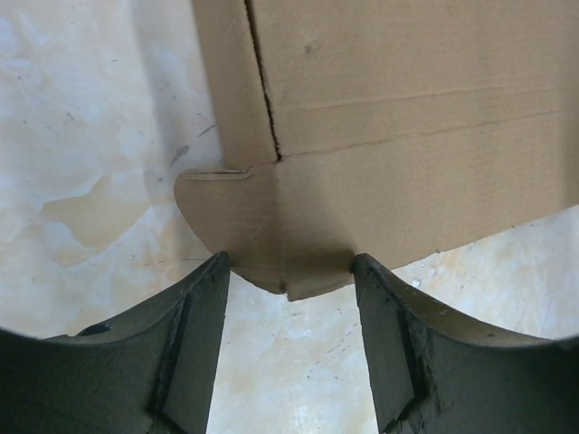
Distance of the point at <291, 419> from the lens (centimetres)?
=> 21.2 centimetres from the camera.
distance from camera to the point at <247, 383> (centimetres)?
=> It's about 19.7 centimetres away.
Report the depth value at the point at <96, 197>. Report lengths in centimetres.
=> 15.9 centimetres, roughly.
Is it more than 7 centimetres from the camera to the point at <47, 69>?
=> yes
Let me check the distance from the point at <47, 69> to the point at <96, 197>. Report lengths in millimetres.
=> Looks like 57 millimetres.
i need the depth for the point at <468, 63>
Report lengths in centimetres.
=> It's 16.2 centimetres away.
